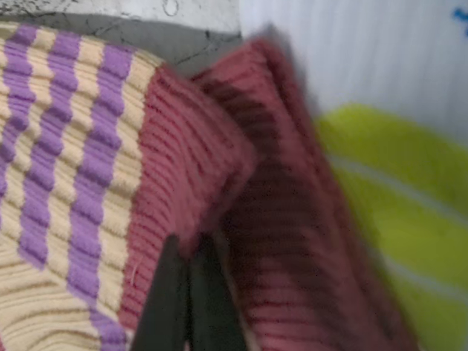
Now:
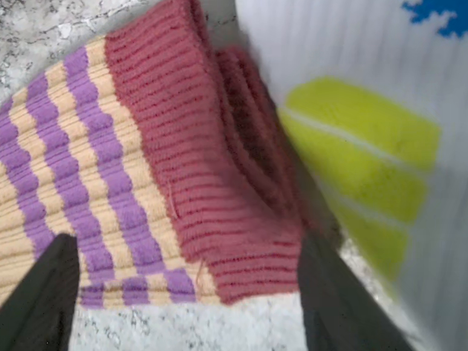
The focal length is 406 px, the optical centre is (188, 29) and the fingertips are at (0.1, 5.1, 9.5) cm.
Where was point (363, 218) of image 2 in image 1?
[408, 284]
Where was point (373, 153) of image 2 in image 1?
[421, 204]
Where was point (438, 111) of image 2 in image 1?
out of view
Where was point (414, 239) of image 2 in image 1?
out of view
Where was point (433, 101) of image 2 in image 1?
out of view
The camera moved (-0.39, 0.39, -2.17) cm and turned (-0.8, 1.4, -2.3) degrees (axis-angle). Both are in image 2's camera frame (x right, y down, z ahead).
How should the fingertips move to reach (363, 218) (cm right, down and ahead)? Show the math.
Same point in image 1: (408, 284)
Lens distortion: small
Corrected for the turn = (408, 284) rotated by (0.8, -1.4, 2.3) degrees = (383, 281)
Parallax in y = 281 - 218 = 63 px
Pixels from centre = 281 - 29 = 252 px
Depth = (focal length * move down - pixels from centre * move ahead) / parallax = (406 * 0.39 - 252 * (-2.17)) / 63 = (158.34 - (-546.84)) / 63 = 705.18 / 63 = 11.2 cm
Right of the camera: about 4.8 cm
Down from the camera: about 4.9 cm
From the fingertips = (right, down, depth) - fingertips = (4.8, 4.9, 11.2) - (0.1, 5.1, 9.5) = (4.7, -0.2, 1.7) cm
Between the fingers? no
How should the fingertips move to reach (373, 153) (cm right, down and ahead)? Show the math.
Same point in image 1: (421, 204)
Lens distortion: small
Corrected for the turn = (421, 204) rotated by (0.8, -1.4, 2.3) degrees = (400, 204)
Parallax in y = 204 - 153 = 51 px
Pixels from centre = 204 - 29 = 175 px
Depth = (focal length * move down - pixels from centre * move ahead) / parallax = (406 * 0.39 - 175 * (-2.17)) / 51 = (158.34 - (-379.75)) / 51 = 538.09 / 51 = 10.6 cm
Right of the camera: about 4.8 cm
Down from the camera: about 3.0 cm
From the fingertips = (right, down, depth) - fingertips = (4.8, 3.0, 10.6) - (0.1, 5.1, 9.5) = (4.7, -2.1, 1.1) cm
Between the fingers? no
